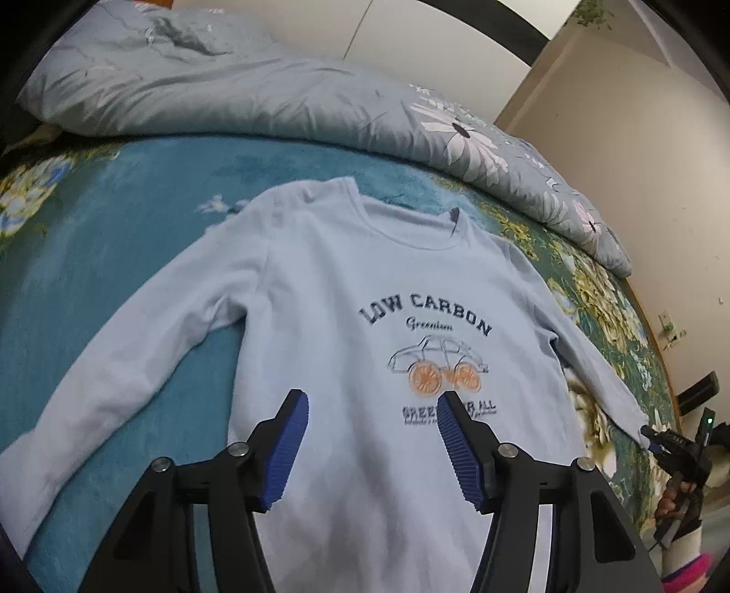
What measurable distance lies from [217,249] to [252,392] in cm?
11.5

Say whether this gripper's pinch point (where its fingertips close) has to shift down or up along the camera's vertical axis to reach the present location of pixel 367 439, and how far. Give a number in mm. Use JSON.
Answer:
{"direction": "down", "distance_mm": 41}

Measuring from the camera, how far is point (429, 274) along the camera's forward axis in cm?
27.2

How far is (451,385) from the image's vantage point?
21.2 centimetres

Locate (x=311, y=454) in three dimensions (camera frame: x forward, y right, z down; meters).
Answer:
(0.149, -0.034, 0.079)

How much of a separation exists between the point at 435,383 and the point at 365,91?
0.534 m

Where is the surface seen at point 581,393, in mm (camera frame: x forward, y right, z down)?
(275, 272, 94)

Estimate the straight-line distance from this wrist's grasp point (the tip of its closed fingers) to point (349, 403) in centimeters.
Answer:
5.1

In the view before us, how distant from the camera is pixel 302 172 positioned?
1.013 ft

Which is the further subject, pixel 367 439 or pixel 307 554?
pixel 367 439

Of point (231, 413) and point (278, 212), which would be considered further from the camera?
point (278, 212)

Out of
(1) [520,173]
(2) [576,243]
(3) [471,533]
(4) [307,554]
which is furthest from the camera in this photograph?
(2) [576,243]

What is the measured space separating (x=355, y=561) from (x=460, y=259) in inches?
11.90

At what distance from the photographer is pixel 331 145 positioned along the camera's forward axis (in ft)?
1.215

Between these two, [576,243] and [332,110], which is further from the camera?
[576,243]

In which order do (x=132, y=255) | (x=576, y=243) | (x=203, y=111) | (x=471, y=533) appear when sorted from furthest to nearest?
(x=576, y=243)
(x=203, y=111)
(x=132, y=255)
(x=471, y=533)

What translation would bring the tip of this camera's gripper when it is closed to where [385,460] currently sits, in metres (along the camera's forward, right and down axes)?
(0.030, 0.010, 0.054)

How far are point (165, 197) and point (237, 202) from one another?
0.279 feet

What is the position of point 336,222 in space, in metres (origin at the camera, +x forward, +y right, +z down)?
(0.267, -0.032, -0.098)

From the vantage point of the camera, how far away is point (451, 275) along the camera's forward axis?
11.09 inches

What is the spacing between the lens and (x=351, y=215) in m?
0.278

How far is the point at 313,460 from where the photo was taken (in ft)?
0.486

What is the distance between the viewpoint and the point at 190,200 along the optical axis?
227mm

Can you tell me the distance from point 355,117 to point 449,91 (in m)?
1.472

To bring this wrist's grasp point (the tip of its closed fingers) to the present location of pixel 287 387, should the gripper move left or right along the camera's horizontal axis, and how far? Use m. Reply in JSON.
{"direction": "left", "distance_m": 0.051}

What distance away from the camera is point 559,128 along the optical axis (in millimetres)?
1851

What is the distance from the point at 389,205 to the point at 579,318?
356 millimetres
